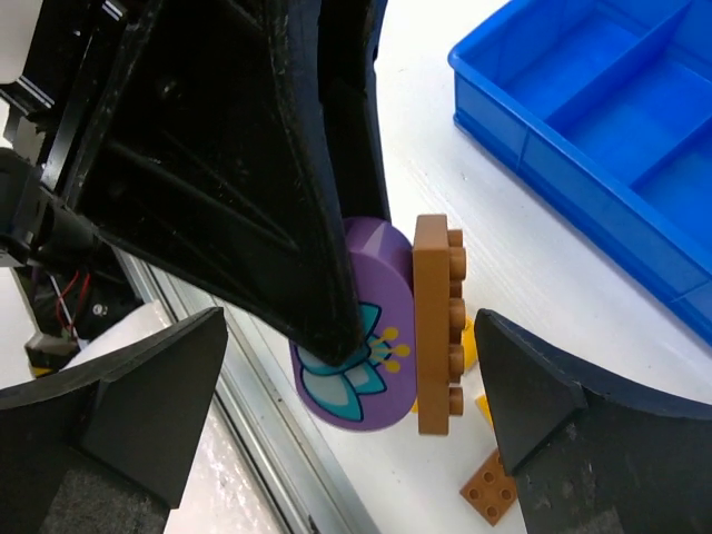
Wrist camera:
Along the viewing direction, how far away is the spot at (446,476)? It's 332 mm away.
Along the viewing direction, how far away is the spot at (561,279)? It's 362 mm away.
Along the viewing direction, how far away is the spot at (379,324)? It's 122 mm away.
